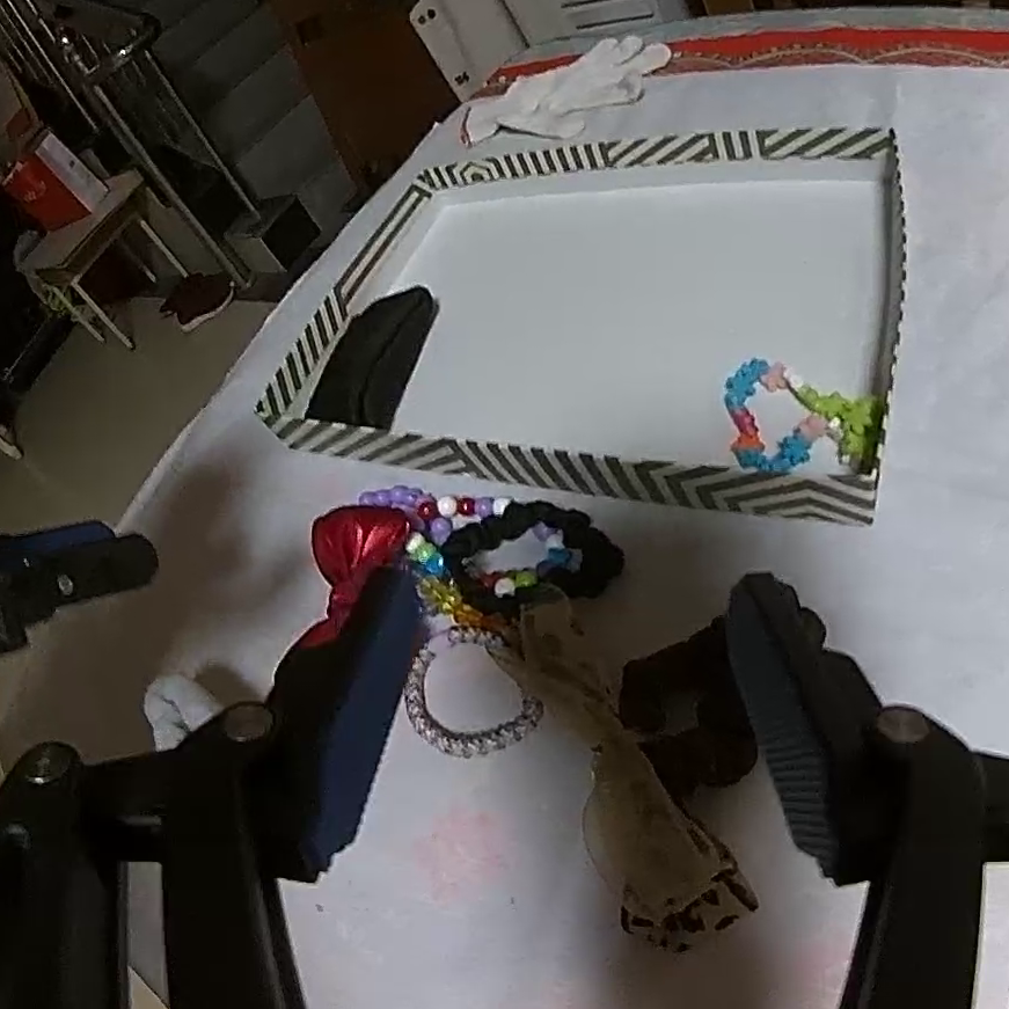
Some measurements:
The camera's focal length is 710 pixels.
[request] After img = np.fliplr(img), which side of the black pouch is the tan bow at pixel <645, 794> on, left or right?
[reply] Left
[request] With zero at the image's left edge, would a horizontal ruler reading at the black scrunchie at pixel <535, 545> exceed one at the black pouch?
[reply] Yes
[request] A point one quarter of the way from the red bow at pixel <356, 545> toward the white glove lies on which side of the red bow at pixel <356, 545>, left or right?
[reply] Right
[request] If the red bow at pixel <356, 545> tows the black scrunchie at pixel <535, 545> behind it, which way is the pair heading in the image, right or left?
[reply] Left
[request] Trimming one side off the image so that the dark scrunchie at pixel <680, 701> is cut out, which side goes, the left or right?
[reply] Right
